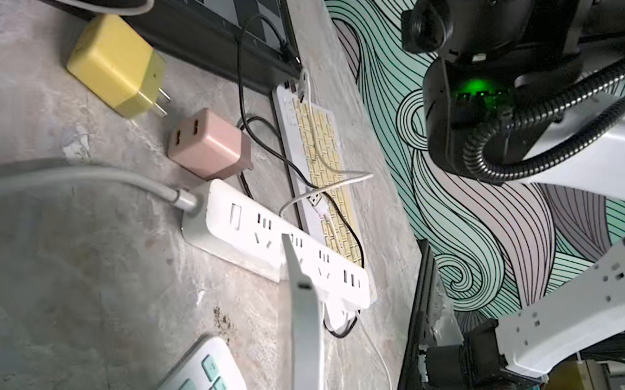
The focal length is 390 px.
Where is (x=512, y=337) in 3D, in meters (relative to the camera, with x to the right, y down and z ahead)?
(0.252, 0.170, 0.502)

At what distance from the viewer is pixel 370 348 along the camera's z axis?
0.471m

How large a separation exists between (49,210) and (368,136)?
55.1cm

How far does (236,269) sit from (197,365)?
3.09 inches

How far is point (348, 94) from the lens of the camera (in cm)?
65.3

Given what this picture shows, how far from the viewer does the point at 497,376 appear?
510mm

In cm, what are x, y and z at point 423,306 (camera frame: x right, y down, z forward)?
(19.0, 18.2, 68.5)

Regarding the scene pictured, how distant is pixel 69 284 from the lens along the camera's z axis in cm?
19.2

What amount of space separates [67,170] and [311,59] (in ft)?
1.340

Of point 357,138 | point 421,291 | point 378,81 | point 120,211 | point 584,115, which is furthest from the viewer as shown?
point 378,81

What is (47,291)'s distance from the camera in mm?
182

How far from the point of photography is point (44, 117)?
0.206 m

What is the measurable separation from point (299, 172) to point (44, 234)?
0.254 metres

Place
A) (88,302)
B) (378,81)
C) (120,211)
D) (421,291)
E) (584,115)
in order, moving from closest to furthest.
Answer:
(88,302) < (120,211) < (584,115) < (421,291) < (378,81)

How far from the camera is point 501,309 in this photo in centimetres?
85.5

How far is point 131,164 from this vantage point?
246mm

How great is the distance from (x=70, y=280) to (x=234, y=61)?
216 millimetres

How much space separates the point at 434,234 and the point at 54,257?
0.757 meters

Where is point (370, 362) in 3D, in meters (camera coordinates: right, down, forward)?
(0.067, 0.185, 0.460)

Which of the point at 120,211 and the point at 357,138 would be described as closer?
the point at 120,211

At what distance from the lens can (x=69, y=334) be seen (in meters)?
0.186

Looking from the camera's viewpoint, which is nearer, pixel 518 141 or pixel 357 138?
pixel 518 141

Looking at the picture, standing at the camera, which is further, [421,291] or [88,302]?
[421,291]
